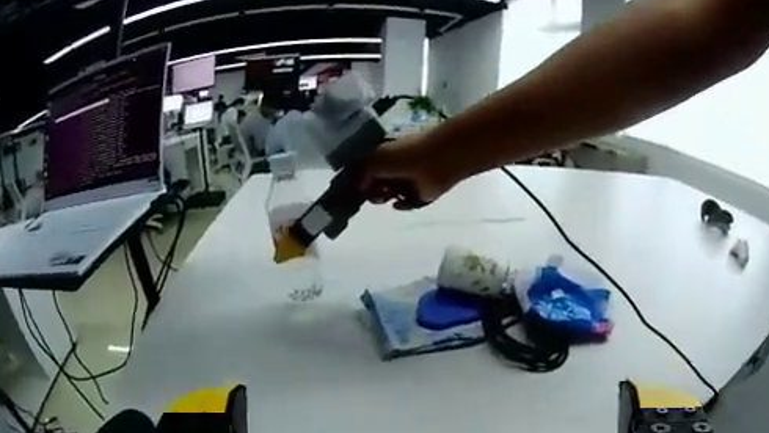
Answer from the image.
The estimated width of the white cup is 4.7 centimeters.
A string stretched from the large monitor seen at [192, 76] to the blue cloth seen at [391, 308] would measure 352.6 centimeters.
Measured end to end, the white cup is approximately 9.1 centimeters.
